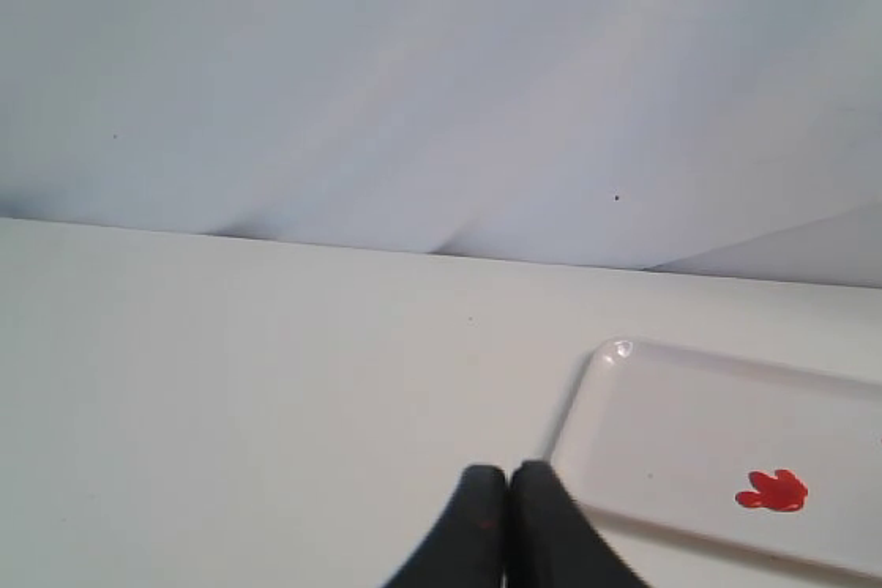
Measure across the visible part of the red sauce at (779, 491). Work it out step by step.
True span ≈ 3.3 cm
Edges: (745, 491), (807, 491)
Span in pixels = 807 - 745 = 62 px
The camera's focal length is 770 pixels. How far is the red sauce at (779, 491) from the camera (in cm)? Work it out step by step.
Depth = focal length · true span / span in pixels = 770 · 3.3 / 62 = 41.0 cm
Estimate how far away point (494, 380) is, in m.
0.510
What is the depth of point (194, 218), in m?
0.674
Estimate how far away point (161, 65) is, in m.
0.596
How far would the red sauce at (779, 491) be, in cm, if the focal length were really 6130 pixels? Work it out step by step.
Depth = focal length · true span / span in pixels = 6130 · 3.3 / 62 = 326.3 cm
